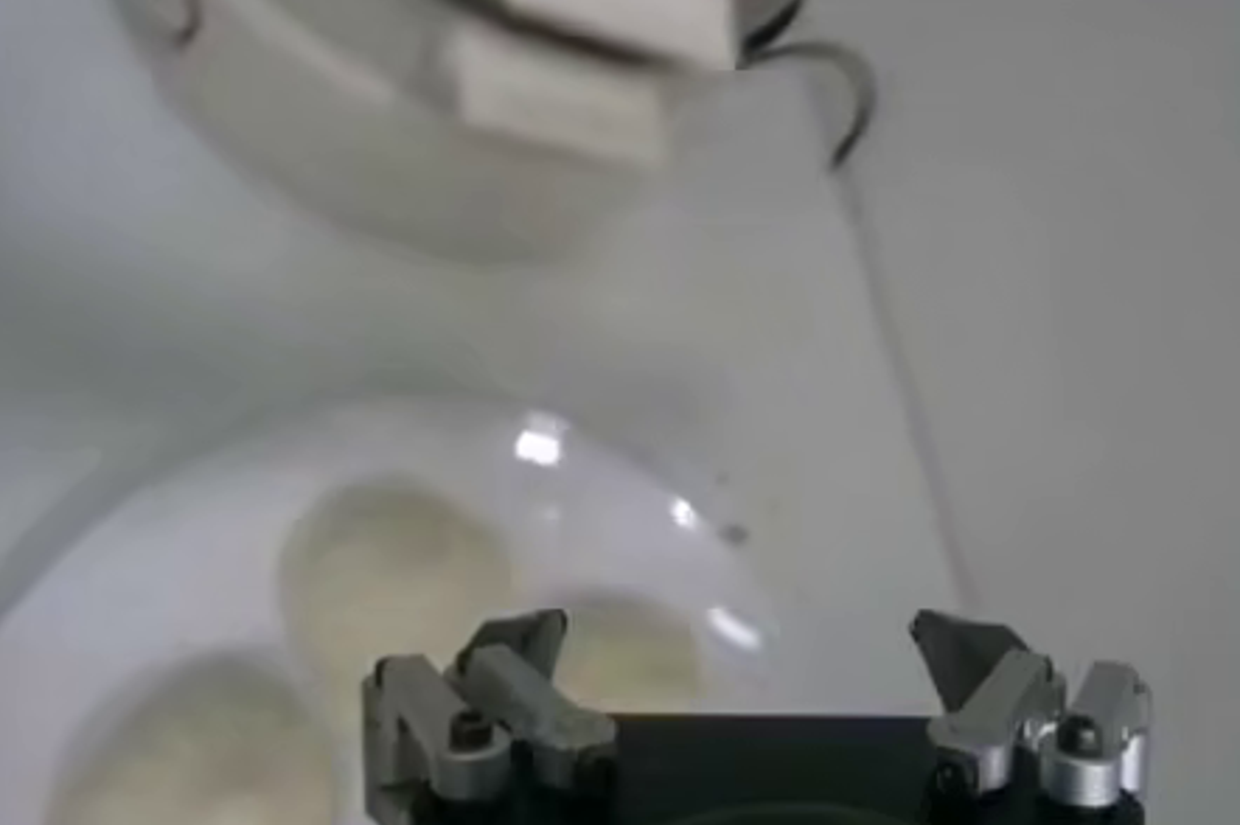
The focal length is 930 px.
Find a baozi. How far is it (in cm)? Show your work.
Position in the image: (388, 565)
Endpoints: (293, 649), (468, 514)
Size in the image = sqrt((468 - 293)^2 + (649 - 514)^2) = 221 px
True size: about 8.2 cm
Distance from the camera = focal length * true size / size in the image = 930 * 8.2 / 221 = 34.5 cm
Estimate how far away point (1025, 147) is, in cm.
54.1
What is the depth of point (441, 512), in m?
0.372
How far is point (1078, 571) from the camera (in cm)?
50.5
